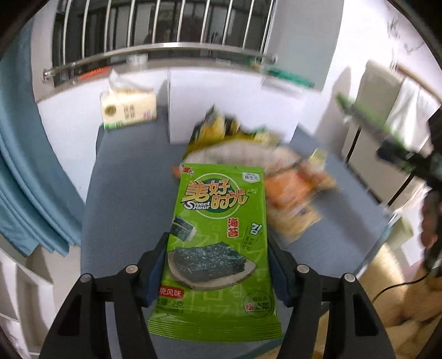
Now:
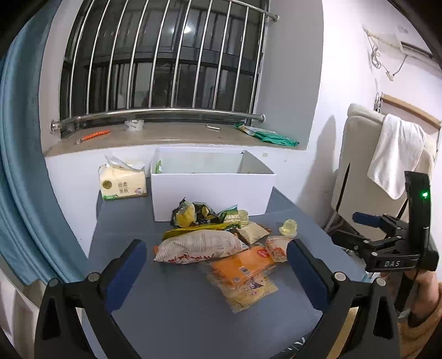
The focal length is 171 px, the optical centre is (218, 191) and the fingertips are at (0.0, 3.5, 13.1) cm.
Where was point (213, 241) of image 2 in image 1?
[254, 152]
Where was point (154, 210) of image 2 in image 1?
[170, 128]
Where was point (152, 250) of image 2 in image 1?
[171, 172]
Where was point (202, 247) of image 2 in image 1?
[242, 157]
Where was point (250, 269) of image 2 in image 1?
[296, 191]
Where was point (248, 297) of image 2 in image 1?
[297, 225]
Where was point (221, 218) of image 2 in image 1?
[251, 136]
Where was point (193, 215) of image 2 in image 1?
[222, 129]
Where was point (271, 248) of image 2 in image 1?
[308, 173]
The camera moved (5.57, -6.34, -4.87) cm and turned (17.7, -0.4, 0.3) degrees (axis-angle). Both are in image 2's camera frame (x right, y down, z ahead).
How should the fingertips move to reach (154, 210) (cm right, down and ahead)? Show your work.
Same point in image 1: (170, 128)
Lens distortion: too large to triangulate
Depth by eye ≈ 35.5 cm
Right of the camera ≈ -14.0 cm
Down from the camera ≈ 4.3 cm
Offset = (right, down, depth) - fingertips = (-14.0, 4.3, 35.5) - (0.0, 3.5, 13.1) = (-14.0, 0.8, 22.4) cm
Between the fingers? no
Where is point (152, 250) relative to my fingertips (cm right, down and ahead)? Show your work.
Same point in image 1: (171, 172)
Lens distortion: too large to triangulate
Depth by eye ≈ 29.7 cm
Right of the camera ≈ -12.6 cm
Down from the camera ≈ 11.5 cm
Offset = (right, down, depth) - fingertips = (-12.6, 11.5, 29.7) - (0.0, 3.5, 13.1) = (-12.6, 8.0, 16.6) cm
Between the fingers? no
